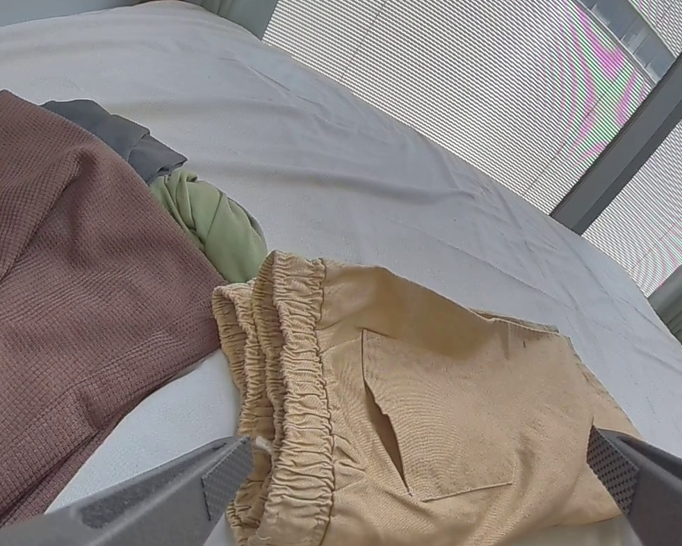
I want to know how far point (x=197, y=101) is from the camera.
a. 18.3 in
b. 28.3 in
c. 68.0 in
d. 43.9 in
a
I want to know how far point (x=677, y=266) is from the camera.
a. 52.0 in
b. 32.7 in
a
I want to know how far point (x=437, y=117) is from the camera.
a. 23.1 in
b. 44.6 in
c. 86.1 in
b
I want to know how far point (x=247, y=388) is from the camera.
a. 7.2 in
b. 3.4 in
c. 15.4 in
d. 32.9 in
a
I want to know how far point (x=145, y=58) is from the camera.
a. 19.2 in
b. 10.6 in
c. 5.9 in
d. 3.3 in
a
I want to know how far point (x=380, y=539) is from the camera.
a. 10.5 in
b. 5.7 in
b
